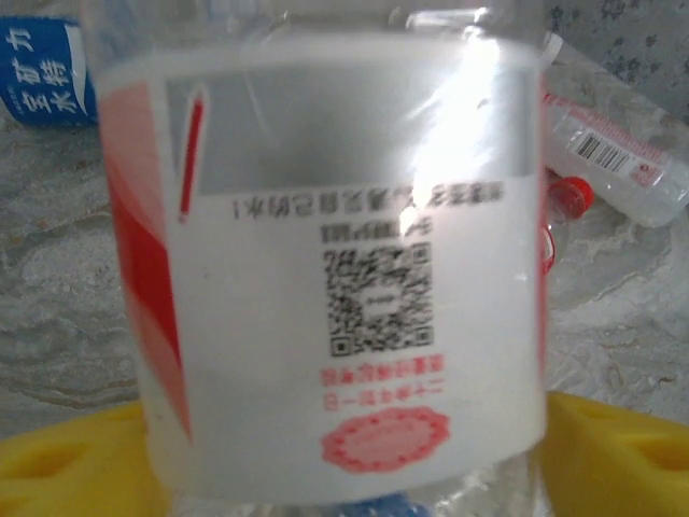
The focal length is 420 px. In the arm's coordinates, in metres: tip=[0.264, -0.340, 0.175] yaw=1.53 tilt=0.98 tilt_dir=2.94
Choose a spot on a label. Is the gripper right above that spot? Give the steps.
Label: at (334, 347)
Where the gripper would land: (355, 418)
Error right in the image ≈ -0.012 m
Error up in the image ≈ 0.003 m
Image right, in the arm's axes = (cos(yaw), sin(yaw)) = (cos(1.53), sin(1.53)) = (0.041, 0.999)
Image up, in the arm's axes = (-sin(yaw), cos(yaw)) = (-0.999, 0.041)
Move = error right × image right + error up × image up = -0.012 × (0.041, 0.999) + 0.003 × (-0.999, 0.041) = (-0.003, -0.012) m
Goal = tip + move = (0.264, -0.340) + (-0.003, -0.012) = (0.261, -0.352) m
Distance to move = √((-0.003)² + (-0.012)²) = 0.012 m
Lined up (within 0.02 m)? 0.012 < 0.02, so yes
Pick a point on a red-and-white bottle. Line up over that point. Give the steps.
Red-and-white bottle: at (571, 194)
Where the gripper would land: (355, 418)
Error right in the image ≈ 0.189 m
Error up in the image ≈ 0.177 m
Image right, in the arm's axes = (cos(yaw), sin(yaw)) = (cos(1.53), sin(1.53)) = (0.041, 0.999)
Image up, in the arm's axes = (-sin(yaw), cos(yaw)) = (-0.999, 0.041)
Move = error right × image right + error up × image up = 0.189 × (0.041, 0.999) + 0.177 × (-0.999, 0.041) = (-0.169, 0.196) m
Goal = tip + move = (0.264, -0.340) + (-0.169, 0.196) = (0.095, -0.144) m
Distance to move = √((-0.169)² + 0.196²) = 0.259 m
Lined up to begin with (within 0.02 m)? 0.259 ≥ 0.02, so no
